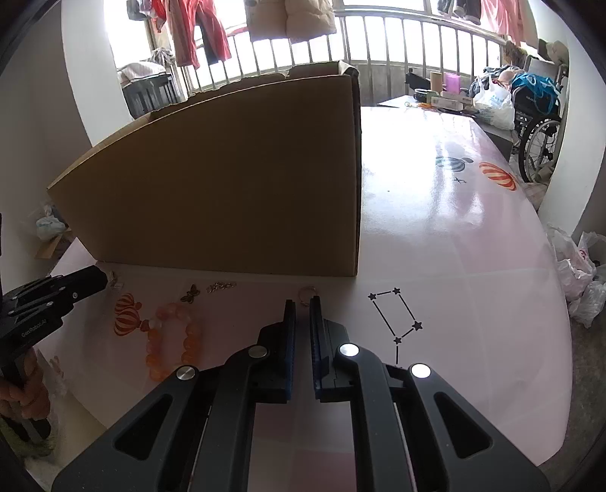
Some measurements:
**how far away is point (x=160, y=126) from point (x=333, y=408)
Use mm. Just the number.**
151

**please estimate depth for point (x=355, y=158)
Use mm. Just the number.**
85

**Seen from the camera, which is farther off, point (x=333, y=408) or point (x=464, y=249)?**
point (x=464, y=249)

**Say whether point (x=376, y=224) sits closer to the lens than point (x=160, y=126) does. (yes/no)**
no

**160 mm: is point (x=300, y=138) farther than that from the camera? (yes/no)**
no

